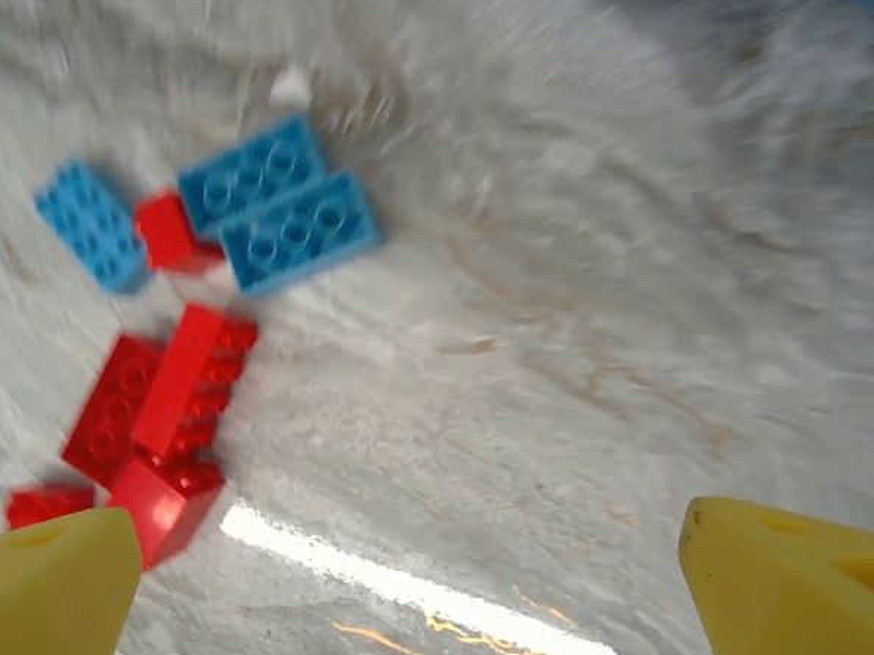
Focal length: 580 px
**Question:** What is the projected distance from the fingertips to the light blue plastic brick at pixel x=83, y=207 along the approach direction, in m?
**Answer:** Roughly 0.195 m ahead of the tips.

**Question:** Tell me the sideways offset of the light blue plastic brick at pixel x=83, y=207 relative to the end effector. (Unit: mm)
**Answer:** 150 mm to the left, more or less.

